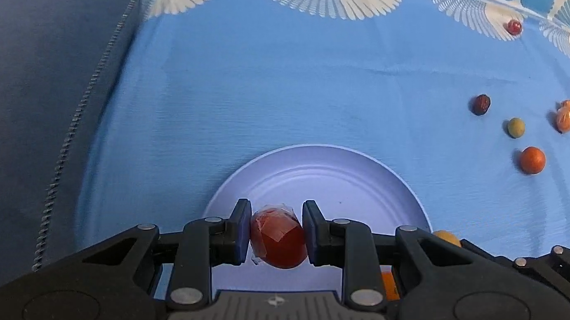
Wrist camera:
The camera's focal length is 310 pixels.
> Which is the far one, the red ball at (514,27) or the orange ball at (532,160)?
The red ball
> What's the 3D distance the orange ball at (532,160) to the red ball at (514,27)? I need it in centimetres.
30.2 cm
